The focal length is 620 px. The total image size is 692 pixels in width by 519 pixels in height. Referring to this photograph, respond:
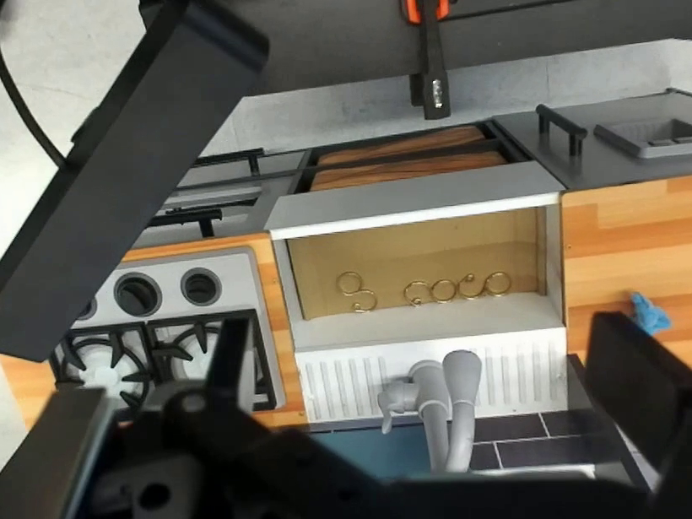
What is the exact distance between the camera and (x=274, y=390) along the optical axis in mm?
805

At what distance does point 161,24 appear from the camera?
0.209 m

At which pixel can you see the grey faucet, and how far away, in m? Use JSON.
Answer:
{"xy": [462, 375], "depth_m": 0.753}

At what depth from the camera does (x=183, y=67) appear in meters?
0.212

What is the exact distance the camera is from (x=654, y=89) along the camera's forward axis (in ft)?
4.013

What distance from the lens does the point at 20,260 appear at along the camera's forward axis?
0.806 feet

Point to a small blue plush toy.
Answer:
(650, 315)

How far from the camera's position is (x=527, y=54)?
49.1cm

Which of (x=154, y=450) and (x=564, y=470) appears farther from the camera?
(x=564, y=470)

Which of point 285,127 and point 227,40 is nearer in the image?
point 227,40

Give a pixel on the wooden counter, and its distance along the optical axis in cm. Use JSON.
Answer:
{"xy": [677, 218], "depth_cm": 67.5}

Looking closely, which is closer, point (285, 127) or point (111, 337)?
point (111, 337)

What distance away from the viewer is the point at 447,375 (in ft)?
2.499

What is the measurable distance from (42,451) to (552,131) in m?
0.982

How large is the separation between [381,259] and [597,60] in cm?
71.2

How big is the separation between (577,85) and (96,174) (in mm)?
1207

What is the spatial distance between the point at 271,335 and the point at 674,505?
73.8 centimetres

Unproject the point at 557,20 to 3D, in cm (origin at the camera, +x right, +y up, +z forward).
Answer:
(15.9, 18.0, 47.7)

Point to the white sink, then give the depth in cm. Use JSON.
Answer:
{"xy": [432, 327], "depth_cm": 80.1}

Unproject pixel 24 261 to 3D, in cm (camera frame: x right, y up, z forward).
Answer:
(-13.0, -0.1, 24.6)

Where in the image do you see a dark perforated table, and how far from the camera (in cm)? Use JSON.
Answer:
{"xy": [541, 17], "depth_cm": 47.6}

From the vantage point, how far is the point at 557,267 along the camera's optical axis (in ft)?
2.415
